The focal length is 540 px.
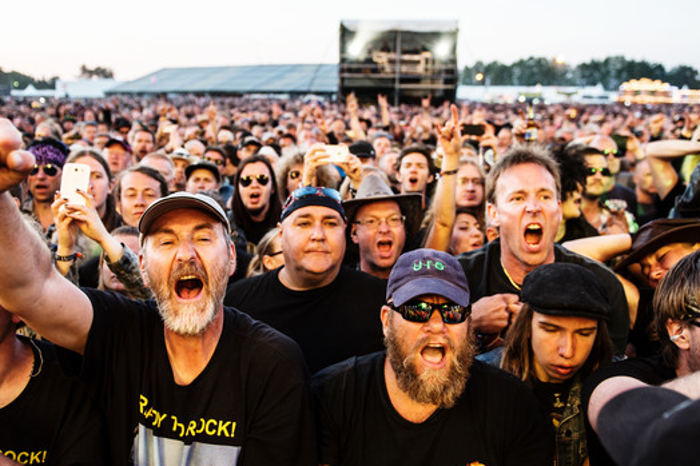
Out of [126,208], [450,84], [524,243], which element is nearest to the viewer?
[524,243]

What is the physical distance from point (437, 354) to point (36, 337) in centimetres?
216

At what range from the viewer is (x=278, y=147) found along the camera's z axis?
10.0 metres

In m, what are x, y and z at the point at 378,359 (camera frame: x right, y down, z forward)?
(0.12, 0.54, 2.34)

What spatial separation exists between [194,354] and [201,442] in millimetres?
304

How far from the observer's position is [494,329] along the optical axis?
2.88 meters

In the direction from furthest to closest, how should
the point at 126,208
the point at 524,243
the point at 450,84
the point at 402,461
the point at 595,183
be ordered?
the point at 450,84 → the point at 595,183 → the point at 126,208 → the point at 524,243 → the point at 402,461

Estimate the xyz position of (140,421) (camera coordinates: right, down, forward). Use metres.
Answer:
(-0.76, 0.68, 1.96)

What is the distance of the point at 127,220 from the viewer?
14.7 feet

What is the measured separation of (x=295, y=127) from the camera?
13.4 meters

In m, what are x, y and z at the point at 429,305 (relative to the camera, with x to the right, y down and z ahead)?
(0.33, 0.30, 2.29)

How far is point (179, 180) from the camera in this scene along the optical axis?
6.77m

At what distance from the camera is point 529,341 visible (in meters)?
2.58

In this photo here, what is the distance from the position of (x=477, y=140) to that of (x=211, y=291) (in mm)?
9090

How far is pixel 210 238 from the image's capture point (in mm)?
2140

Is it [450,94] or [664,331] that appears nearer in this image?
[664,331]

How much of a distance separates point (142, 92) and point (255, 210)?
222 ft

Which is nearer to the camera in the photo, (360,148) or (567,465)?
(567,465)

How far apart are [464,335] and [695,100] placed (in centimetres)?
6857

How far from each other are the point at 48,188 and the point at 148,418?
3632 millimetres

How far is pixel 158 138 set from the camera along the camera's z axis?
32.9 ft

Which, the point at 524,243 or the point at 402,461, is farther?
the point at 524,243

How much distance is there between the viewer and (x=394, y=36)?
73.8ft
